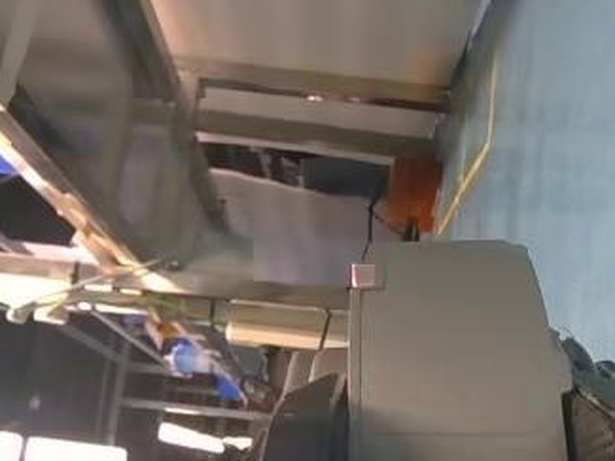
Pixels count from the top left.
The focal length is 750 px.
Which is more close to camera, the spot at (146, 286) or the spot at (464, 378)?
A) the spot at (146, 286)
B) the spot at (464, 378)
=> B)
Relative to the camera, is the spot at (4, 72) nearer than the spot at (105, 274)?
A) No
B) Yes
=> B)
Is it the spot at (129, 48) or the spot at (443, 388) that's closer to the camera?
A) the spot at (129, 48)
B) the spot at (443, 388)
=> B)
